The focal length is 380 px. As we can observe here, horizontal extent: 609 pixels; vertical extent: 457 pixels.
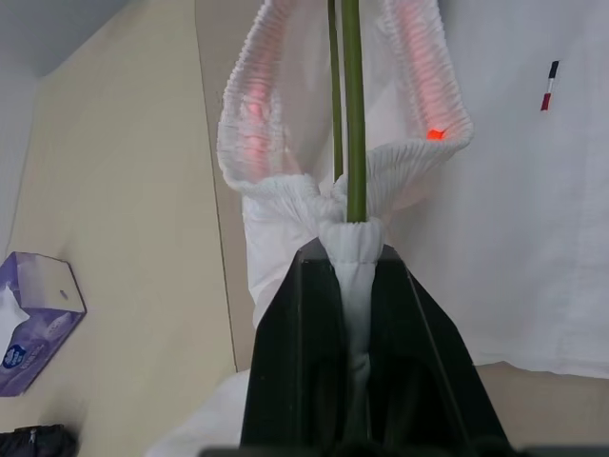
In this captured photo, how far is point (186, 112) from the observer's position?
0.41 meters

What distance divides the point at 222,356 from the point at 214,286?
0.06 metres

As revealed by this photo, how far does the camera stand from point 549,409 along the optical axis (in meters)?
0.17

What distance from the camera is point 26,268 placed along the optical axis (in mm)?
386

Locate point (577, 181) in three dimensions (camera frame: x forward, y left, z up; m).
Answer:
(0.193, -0.142, 0.025)

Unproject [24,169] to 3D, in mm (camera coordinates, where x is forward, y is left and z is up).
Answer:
(604, 452, 96)

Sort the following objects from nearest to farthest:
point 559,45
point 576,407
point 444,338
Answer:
point 444,338 → point 576,407 → point 559,45

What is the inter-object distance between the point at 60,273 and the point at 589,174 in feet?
1.57

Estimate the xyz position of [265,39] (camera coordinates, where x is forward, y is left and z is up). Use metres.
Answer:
(0.137, 0.014, 0.070)

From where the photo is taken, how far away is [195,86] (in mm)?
423

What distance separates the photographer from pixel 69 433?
34.1cm

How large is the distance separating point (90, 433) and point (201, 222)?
0.21m

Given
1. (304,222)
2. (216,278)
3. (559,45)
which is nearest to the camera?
(304,222)

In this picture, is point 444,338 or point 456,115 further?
point 456,115

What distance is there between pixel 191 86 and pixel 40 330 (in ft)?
0.98

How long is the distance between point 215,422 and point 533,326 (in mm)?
186

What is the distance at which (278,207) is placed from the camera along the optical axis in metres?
0.10

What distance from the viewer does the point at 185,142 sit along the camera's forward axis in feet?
1.30

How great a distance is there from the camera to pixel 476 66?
0.24 m

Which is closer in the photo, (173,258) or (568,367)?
(568,367)

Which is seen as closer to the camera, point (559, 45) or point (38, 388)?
point (559, 45)

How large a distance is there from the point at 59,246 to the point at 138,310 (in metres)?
0.20

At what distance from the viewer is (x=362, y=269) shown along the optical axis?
69 millimetres
